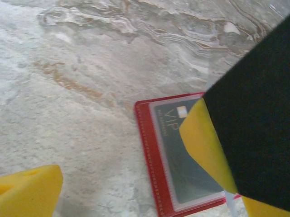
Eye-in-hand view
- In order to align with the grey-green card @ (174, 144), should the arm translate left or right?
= right
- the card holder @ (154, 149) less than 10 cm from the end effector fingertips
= Yes.
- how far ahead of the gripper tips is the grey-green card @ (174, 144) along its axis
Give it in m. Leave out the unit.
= 0.061
